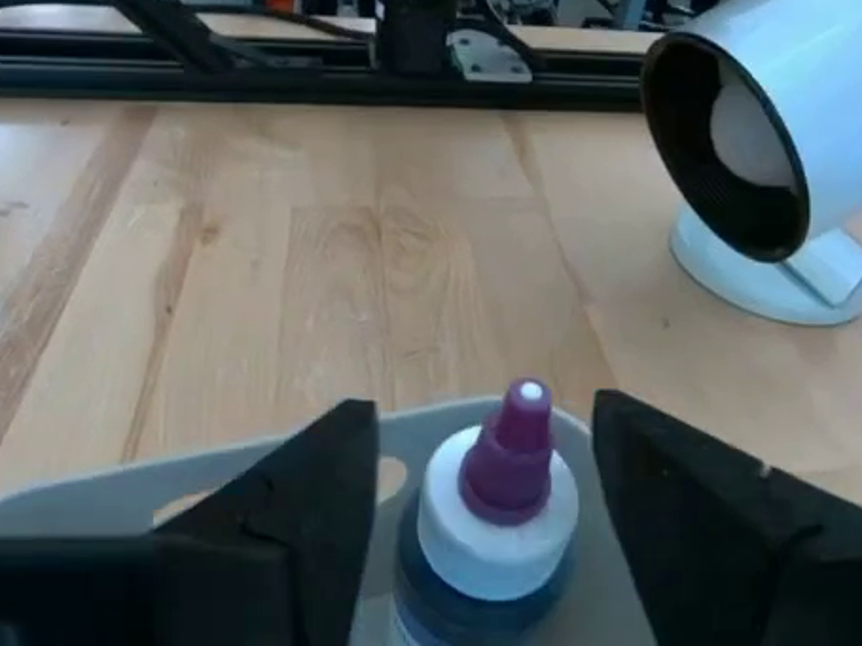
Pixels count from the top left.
Operator: Poking the white lamp near (840, 86) so it moves toward the image's vertical centre line: left or right side?
Robot: right
Operator: Is the white lamp near (840, 86) more or less of a hazard to an arm working on the left side of the view than to one on the right?
Robot: less
Operator: Would the white lamp near (840, 86) need a longer hook than the bottle near (491, 510) to pull it in to the camera?
Robot: yes
